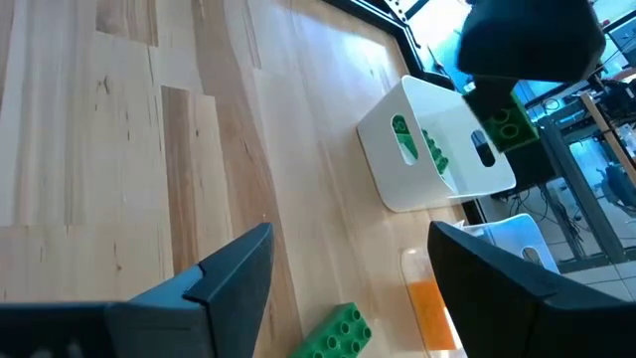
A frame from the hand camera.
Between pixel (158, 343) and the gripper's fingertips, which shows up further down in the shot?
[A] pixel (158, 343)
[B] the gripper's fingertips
A

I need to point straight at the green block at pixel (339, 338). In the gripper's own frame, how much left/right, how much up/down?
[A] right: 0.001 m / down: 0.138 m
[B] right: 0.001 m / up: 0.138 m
A

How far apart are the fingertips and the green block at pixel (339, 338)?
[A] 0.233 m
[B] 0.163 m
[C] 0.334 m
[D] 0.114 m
B

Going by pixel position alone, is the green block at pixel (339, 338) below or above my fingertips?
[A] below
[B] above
A

